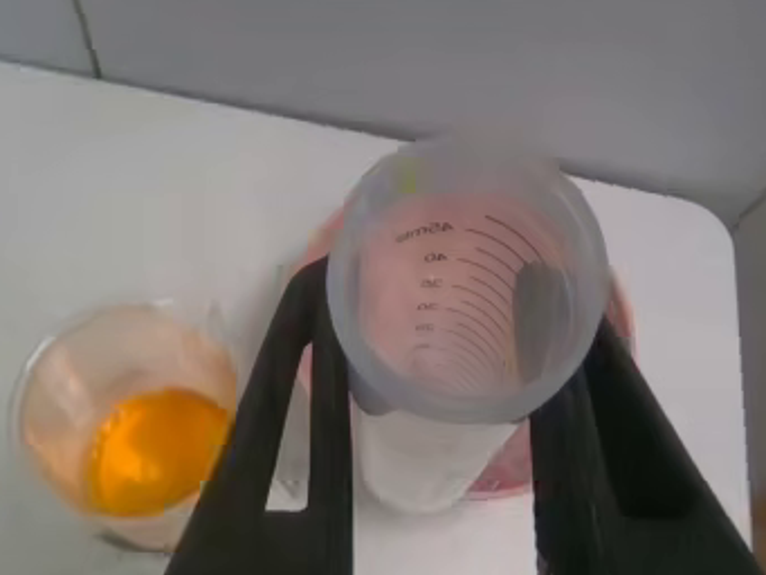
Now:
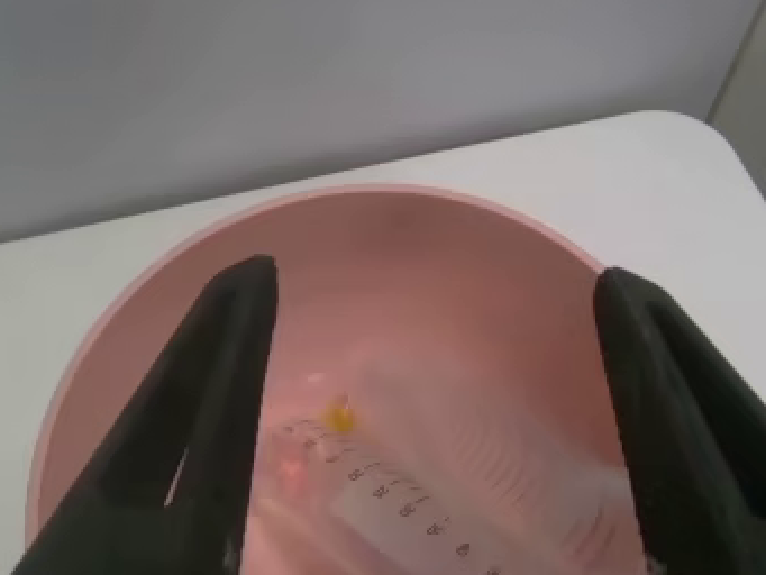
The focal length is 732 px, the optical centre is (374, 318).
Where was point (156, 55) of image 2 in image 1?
[418, 47]
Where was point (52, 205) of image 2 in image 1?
[300, 99]
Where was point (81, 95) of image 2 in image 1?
[362, 49]
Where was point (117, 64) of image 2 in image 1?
[393, 42]
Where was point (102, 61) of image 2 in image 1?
[386, 37]
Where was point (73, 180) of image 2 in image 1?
[322, 91]
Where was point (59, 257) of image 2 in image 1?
[290, 133]
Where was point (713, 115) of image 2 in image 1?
[735, 223]
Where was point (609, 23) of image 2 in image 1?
[692, 141]
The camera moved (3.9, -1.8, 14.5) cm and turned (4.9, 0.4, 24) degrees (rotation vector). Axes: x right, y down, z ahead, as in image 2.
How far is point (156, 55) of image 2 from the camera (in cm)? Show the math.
In image 1: (418, 47)
Lens distortion: small
Corrected for the turn = (418, 47) rotated by (-4.9, -0.4, -24) degrees = (314, 121)
Parallax in x = 314 - 156 = 158 px
Pixels from centre = 314 - 374 = -60 px
Depth = (focal length * move right - pixels from centre * move ahead) / parallax = (732 * 3.9 - (-60) * 14.5) / 158 = (2854.8 - (-870)) / 158 = 3724.8 / 158 = 23.6 cm
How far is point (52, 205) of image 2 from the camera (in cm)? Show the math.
In image 1: (300, 99)
Lens distortion: small
Corrected for the turn = (300, 99) rotated by (-4.9, -0.4, -24) degrees = (228, 212)
Parallax in x = 228 - 52 = 176 px
Pixels from centre = 228 - 374 = -146 px
Depth = (focal length * move right - pixels from centre * move ahead) / parallax = (732 * 3.9 - (-146) * 14.5) / 176 = (2854.8 - (-2117)) / 176 = 4971.8 / 176 = 28.2 cm
